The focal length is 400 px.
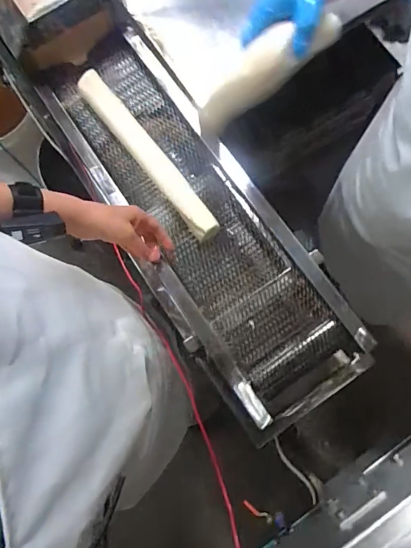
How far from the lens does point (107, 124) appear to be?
0.738m

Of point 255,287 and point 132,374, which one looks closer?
point 132,374

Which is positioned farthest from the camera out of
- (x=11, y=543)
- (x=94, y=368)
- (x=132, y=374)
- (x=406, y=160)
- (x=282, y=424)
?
(x=282, y=424)

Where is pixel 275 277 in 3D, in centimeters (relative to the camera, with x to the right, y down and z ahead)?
(11.8, 0.6, 67.8)

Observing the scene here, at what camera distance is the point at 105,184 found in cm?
70.3

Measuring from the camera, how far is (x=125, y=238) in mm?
561

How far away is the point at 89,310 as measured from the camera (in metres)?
0.365

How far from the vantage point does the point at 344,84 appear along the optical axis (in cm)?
117.5

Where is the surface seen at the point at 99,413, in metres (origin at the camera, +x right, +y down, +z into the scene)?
(-0.083, 0.109, 0.316)

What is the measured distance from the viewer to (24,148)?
48.73 inches

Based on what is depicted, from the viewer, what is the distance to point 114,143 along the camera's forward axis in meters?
0.748

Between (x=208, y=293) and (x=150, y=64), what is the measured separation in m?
0.455

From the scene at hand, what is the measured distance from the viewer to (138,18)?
0.825 m

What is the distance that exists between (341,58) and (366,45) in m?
0.071

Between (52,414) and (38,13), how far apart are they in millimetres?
670

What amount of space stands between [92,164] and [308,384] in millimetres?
577

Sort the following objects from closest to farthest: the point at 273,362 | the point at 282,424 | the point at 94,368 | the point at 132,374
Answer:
the point at 94,368 → the point at 132,374 → the point at 273,362 → the point at 282,424

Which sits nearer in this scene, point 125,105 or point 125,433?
point 125,433

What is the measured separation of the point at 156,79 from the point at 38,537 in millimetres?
745

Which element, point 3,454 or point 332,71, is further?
point 332,71

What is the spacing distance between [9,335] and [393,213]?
0.606m

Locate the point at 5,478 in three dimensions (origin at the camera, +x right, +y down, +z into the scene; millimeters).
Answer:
(-113, 115, 228)

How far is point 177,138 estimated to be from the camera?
758 millimetres
